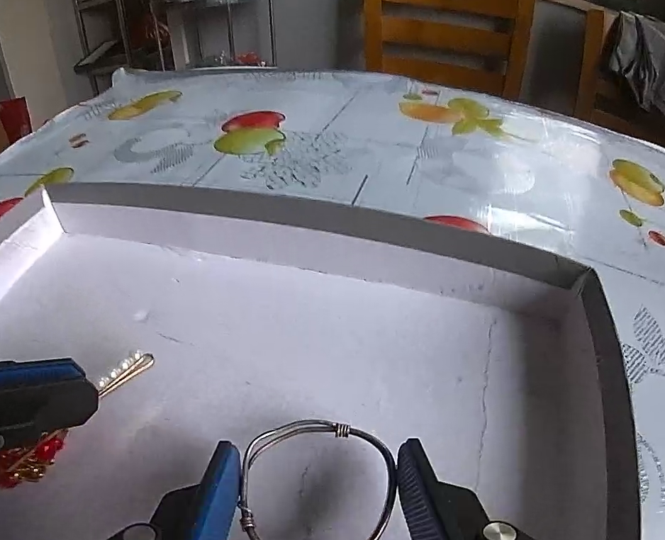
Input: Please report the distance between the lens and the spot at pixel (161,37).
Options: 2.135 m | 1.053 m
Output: 2.135 m
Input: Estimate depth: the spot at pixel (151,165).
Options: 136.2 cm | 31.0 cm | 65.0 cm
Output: 31.0 cm
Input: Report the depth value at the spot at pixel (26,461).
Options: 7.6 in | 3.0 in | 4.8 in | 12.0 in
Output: 4.8 in
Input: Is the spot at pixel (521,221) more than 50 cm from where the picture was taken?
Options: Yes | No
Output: No
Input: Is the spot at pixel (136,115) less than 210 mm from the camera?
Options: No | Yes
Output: No
